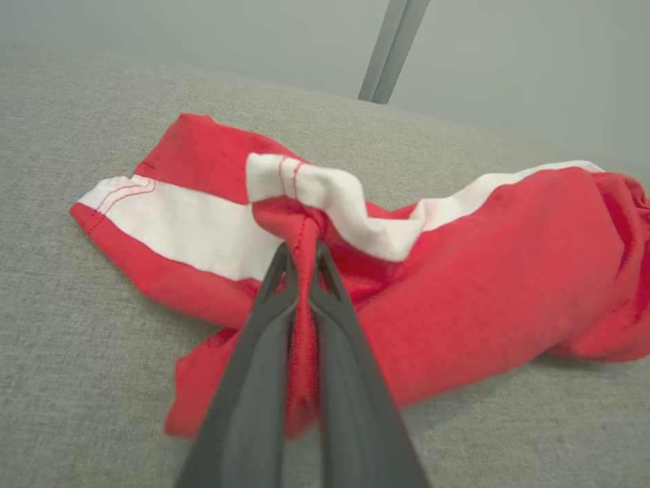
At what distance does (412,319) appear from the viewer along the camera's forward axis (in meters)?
0.120

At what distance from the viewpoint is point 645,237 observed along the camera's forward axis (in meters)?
0.184

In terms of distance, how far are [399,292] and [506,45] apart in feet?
2.470

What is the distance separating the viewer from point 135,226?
0.499ft

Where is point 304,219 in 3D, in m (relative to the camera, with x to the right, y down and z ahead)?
(-0.007, -0.008, 0.111)

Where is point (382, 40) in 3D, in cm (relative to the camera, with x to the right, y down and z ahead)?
(10.9, -38.7, 62.9)

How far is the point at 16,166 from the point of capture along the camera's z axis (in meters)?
0.167

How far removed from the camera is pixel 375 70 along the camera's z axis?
2.192ft

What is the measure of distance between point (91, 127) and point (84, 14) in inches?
20.80

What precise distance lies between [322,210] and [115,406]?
0.103 m

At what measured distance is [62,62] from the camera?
263 millimetres

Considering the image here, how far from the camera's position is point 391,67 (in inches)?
26.35

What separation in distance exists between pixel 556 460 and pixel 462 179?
7.67 inches

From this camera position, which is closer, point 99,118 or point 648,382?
point 648,382

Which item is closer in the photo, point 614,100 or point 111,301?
point 111,301

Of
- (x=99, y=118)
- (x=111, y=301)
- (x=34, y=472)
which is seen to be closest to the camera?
(x=34, y=472)

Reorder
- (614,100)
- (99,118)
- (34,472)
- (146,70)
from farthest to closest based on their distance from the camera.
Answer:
1. (614,100)
2. (146,70)
3. (99,118)
4. (34,472)

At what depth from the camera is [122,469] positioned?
0.104 m

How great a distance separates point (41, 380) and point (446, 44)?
77.3 centimetres

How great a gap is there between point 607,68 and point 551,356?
2.731ft

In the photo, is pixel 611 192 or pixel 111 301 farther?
pixel 611 192

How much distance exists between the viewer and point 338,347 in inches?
2.80

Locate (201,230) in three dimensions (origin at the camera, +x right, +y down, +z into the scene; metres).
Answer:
(-0.059, -0.006, 0.156)
